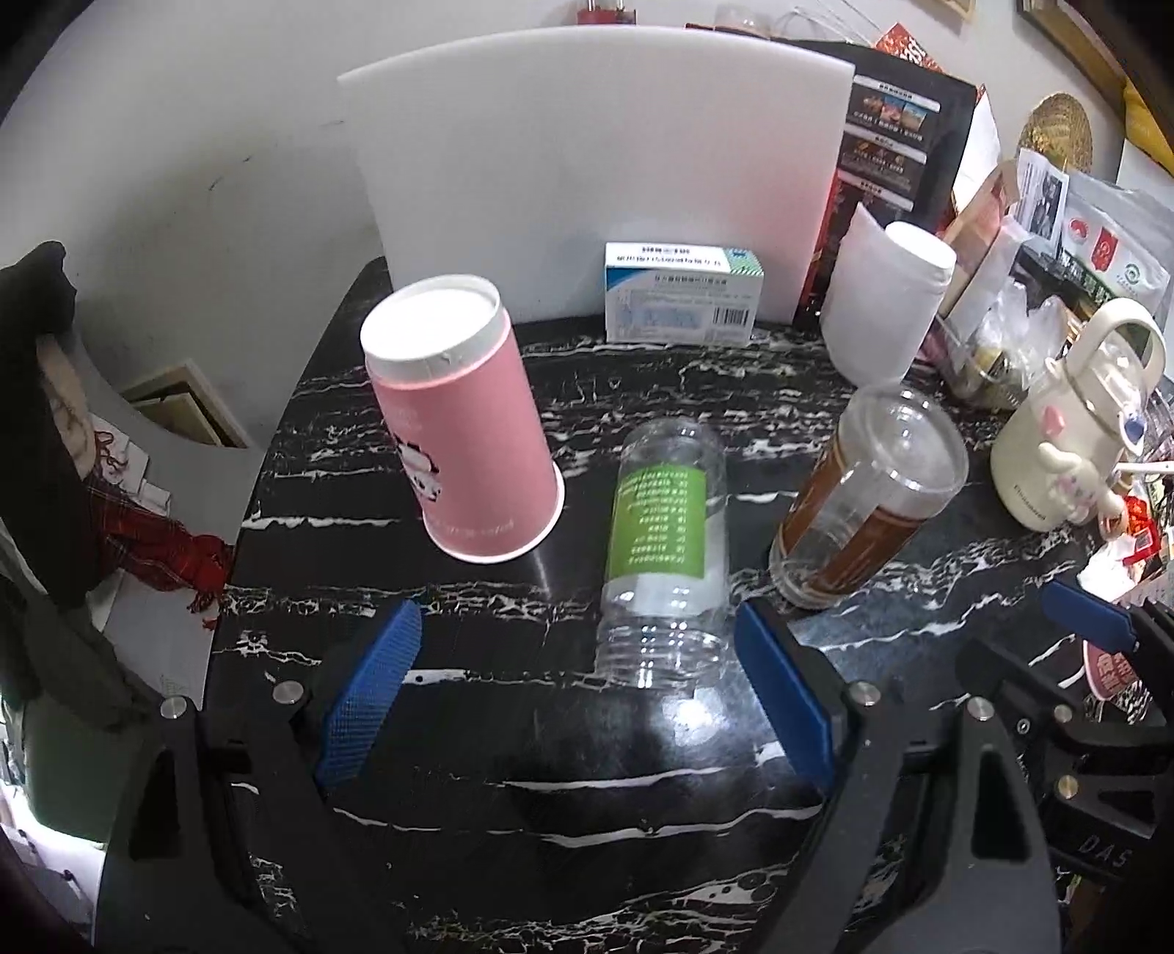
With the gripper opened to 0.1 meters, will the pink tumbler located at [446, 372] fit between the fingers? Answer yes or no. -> Yes.
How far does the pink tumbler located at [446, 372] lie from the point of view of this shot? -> About 15.8 centimeters.
